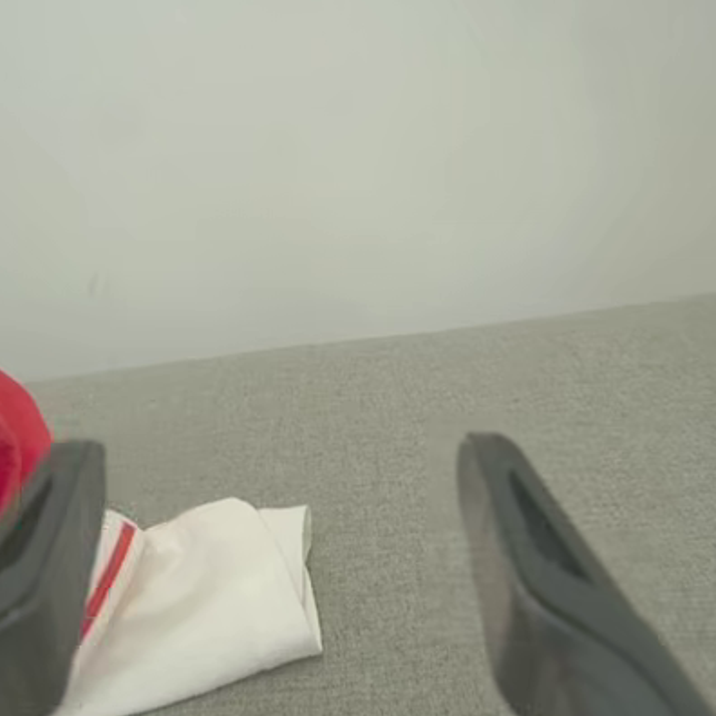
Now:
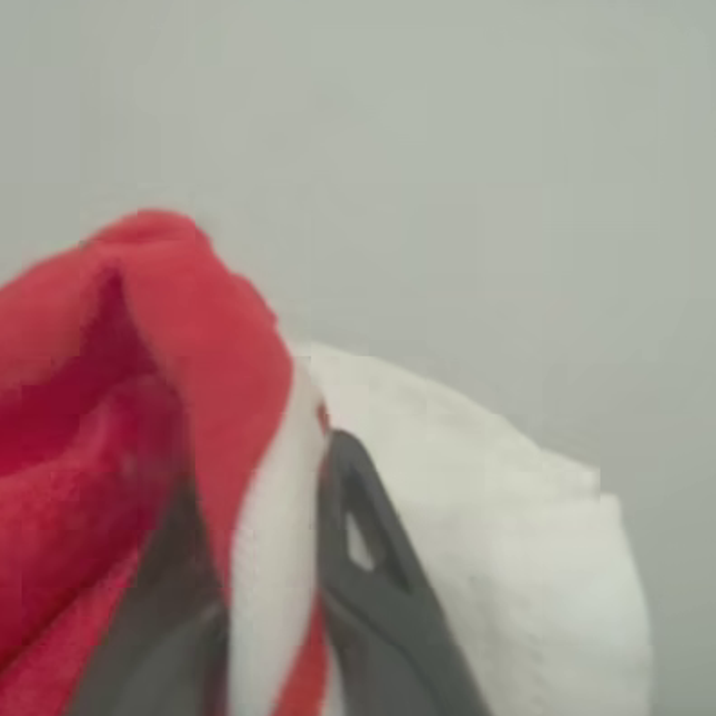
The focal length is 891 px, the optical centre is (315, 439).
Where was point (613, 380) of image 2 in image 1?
[250, 150]
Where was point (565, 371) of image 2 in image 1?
[220, 154]
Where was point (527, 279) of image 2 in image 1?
[175, 103]
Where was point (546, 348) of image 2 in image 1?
[204, 143]
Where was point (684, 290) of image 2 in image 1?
[263, 79]
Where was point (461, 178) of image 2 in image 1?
[113, 52]
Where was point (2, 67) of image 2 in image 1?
out of view
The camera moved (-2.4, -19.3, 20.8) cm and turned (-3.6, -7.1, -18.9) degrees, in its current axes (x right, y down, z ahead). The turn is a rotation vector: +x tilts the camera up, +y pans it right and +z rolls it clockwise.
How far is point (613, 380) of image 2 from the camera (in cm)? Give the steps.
Match in image 1: (250, 150)
Lens distortion: small
With the camera's turn undone = (250, 150) rotated by (3.6, 7.1, 18.9) degrees = (468, 99)
Parallax in y = 99 - 380 = -281 px
Pixels from centre = 99 - 439 = -340 px
Depth = (focal length * move down - pixels from centre * move ahead) / parallax = (891 * (-19.3) - (-340) * 20.8) / (-281) = (-17196.3 - (-7072)) / (-281) = -10124.3 / (-281) = 36.0 cm
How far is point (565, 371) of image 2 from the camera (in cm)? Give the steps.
Match in image 1: (220, 154)
Lens distortion: small
With the camera's turn undone = (220, 154) rotated by (3.6, 7.1, 18.9) degrees = (437, 94)
Parallax in y = 94 - 371 = -277 px
Pixels from centre = 94 - 439 = -345 px
Depth = (focal length * move down - pixels from centre * move ahead) / parallax = (891 * (-19.3) - (-345) * 20.8) / (-277) = (-17196.3 - (-7176)) / (-277) = -10020.3 / (-277) = 36.2 cm
